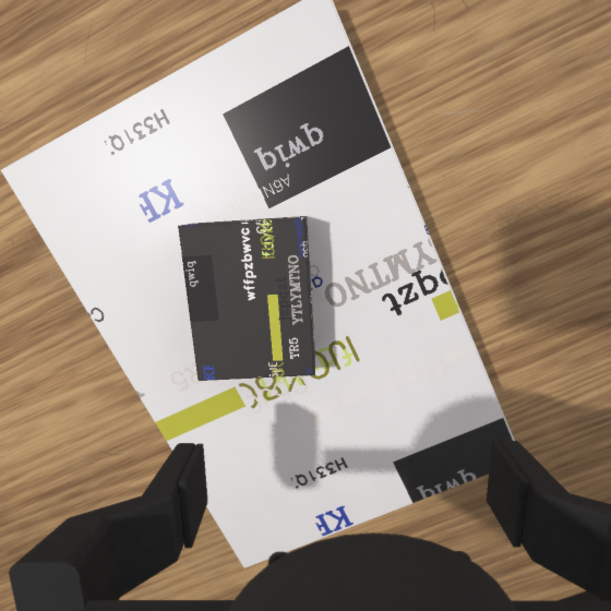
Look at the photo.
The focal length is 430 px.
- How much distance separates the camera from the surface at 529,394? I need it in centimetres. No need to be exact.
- 22 cm.
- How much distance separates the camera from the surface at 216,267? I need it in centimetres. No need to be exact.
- 17 cm.
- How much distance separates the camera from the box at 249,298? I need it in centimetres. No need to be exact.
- 17 cm.
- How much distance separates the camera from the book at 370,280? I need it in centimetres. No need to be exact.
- 19 cm.
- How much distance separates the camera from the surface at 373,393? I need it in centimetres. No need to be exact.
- 20 cm.
